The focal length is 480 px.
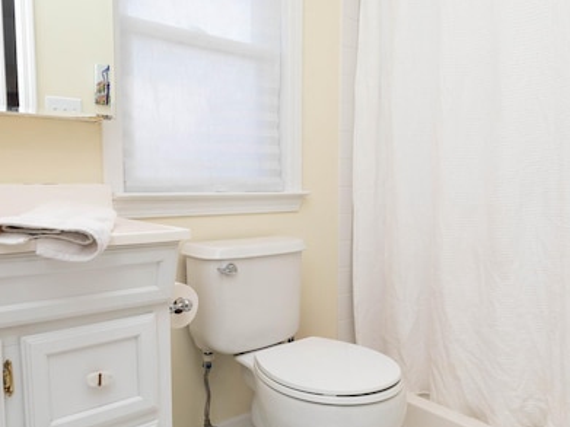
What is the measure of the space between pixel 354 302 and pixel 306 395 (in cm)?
82

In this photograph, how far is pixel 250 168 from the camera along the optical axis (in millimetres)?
1730

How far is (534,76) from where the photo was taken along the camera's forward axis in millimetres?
1428

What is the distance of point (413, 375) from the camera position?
1778mm

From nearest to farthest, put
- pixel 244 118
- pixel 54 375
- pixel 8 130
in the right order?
pixel 54 375
pixel 8 130
pixel 244 118

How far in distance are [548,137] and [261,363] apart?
1.04 m

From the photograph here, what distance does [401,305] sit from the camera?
178cm

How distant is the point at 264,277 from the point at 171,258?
0.52m

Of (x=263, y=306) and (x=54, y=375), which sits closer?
(x=54, y=375)

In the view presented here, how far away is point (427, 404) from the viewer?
171 cm

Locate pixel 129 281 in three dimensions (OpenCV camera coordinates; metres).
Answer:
(-0.32, 0.14, 0.97)

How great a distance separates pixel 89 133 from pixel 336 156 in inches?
38.4

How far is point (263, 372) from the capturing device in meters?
1.26

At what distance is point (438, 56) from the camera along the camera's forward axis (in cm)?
168

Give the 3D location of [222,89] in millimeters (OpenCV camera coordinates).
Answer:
(-216, -421, 1647)

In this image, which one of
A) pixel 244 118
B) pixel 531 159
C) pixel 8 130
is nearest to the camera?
pixel 8 130

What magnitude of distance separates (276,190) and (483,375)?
0.95m

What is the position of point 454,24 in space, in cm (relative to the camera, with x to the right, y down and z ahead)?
(55, -61, 160)

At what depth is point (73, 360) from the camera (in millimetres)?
908

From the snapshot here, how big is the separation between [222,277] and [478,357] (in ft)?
2.91

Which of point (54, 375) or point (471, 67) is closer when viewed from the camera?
point (54, 375)

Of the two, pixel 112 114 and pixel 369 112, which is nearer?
pixel 112 114

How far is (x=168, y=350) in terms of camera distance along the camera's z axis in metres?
1.05
